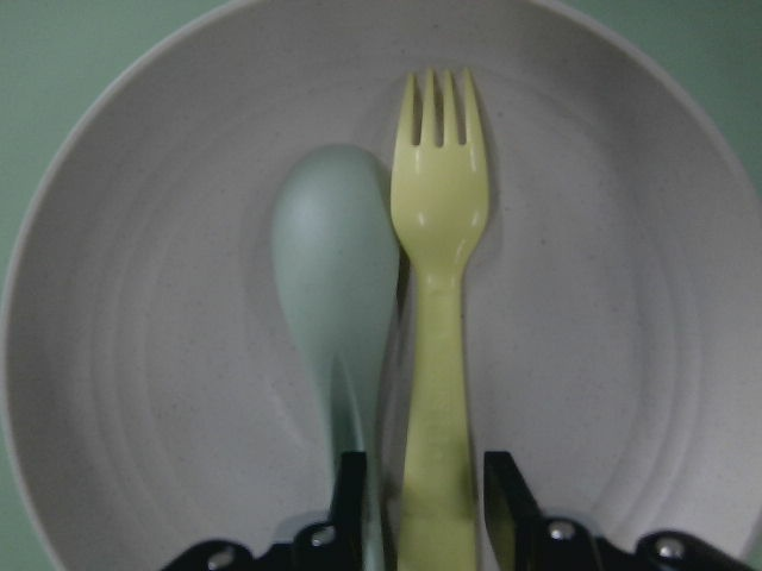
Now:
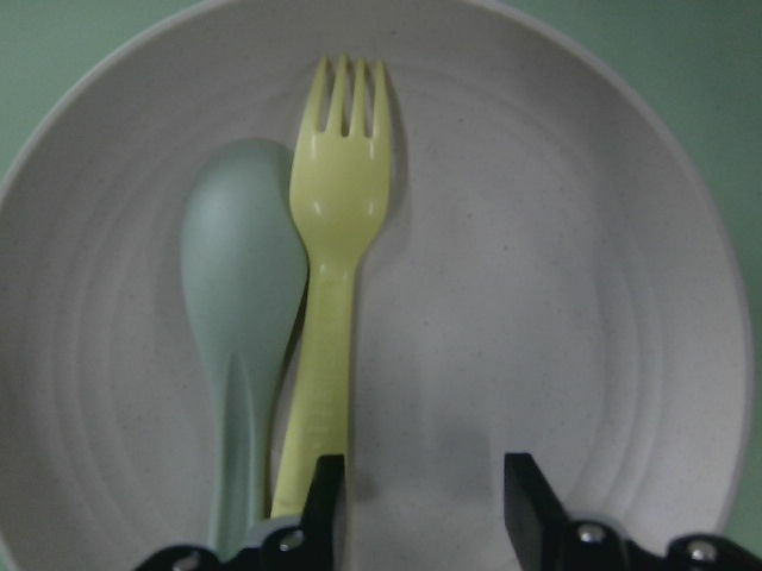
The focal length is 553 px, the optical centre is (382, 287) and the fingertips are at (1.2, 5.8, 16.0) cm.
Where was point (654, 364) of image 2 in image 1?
[692, 359]
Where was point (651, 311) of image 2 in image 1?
[690, 305]
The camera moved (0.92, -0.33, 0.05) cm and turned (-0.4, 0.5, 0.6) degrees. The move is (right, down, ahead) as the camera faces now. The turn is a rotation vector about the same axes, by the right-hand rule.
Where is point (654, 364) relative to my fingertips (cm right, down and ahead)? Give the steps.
Same point in image 1: (692, 359)
Lens distortion: small
With the camera's turn undone = (692, 359) rotated by (0.4, -0.5, -0.6) degrees = (686, 352)
Disparity in x = 686 - 654 = 32 px
Pixels from centre = 686 - 382 = 304 px
Depth = (focal length * move right - pixels from centre * move ahead) / disparity = (553 * 0.92 - 304 * 0.05) / 32 = (508.76 - 15.2) / 32 = 493.56 / 32 = 15.4 cm
Right of the camera = (x - centre x) * depth / focal length = (654 - 382) * 15.4 / 553 = 7.6 cm
Down from the camera = (y - centre y) * depth / focal length = (364 - 287) * 15.4 / 553 = 2.1 cm
From the fingertips = (right, down, depth) - fingertips = (7.6, 2.1, 15.4) - (1.2, 5.8, 16.0) = (6.4, -3.7, -0.6) cm
Between the fingers? no
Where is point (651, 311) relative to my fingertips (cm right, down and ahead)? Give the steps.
Same point in image 1: (690, 305)
Lens distortion: small
With the camera's turn undone = (690, 305) rotated by (0.4, -0.5, -0.6) degrees = (684, 298)
Disparity in x = 684 - 651 = 33 px
Pixels from centre = 684 - 382 = 302 px
Depth = (focal length * move right - pixels from centre * move ahead) / disparity = (553 * 0.92 - 302 * 0.05) / 33 = (508.76 - 15.1) / 33 = 493.66 / 33 = 15.0 cm
Right of the camera = (x - centre x) * depth / focal length = (651 - 382) * 15.0 / 553 = 7.3 cm
Down from the camera = (y - centre y) * depth / focal length = (311 - 287) * 15.0 / 553 = 0.7 cm
From the fingertips = (right, down, depth) - fingertips = (7.3, 0.7, 15.0) - (1.2, 5.8, 16.0) = (6.1, -5.1, -1.0) cm
Between the fingers? no
